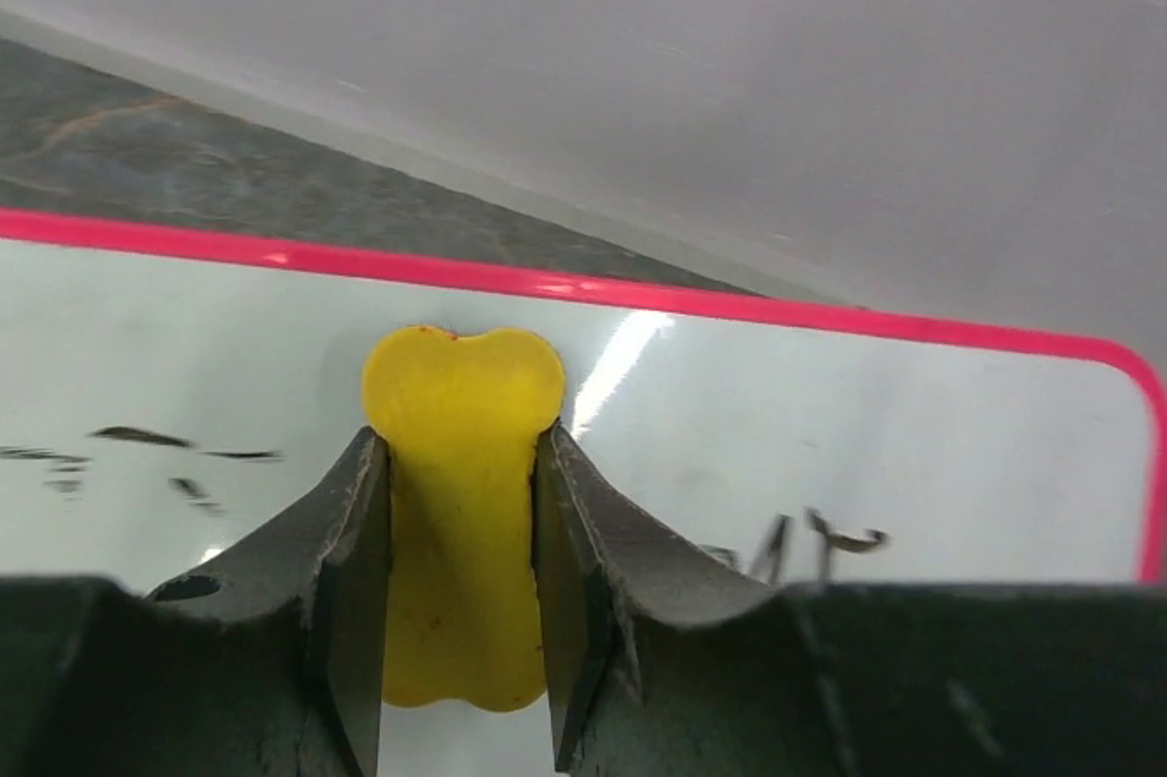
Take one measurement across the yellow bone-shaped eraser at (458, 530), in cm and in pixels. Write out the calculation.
Real size: about 6.5 cm
Opposite edges: (455, 695), (463, 337)
Apparent size = sqrt((463 - 455)^2 + (695 - 337)^2) = 358 px
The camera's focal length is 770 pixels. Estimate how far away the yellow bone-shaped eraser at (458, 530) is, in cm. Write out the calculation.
Distance = focal length * real size / apparent size = 770 * 6.5 / 358 = 14.0 cm
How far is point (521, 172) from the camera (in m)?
0.43
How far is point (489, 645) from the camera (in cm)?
13.7
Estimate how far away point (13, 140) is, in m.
0.40
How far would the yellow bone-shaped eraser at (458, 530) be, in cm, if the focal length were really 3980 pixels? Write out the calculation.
Distance = focal length * real size / apparent size = 3980 * 6.5 / 358 = 72.3 cm
